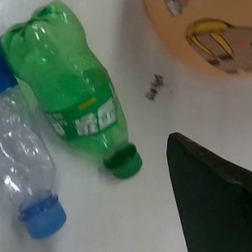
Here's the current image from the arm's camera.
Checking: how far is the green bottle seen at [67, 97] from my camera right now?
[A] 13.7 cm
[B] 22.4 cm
B
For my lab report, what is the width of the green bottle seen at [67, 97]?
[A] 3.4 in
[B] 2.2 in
B
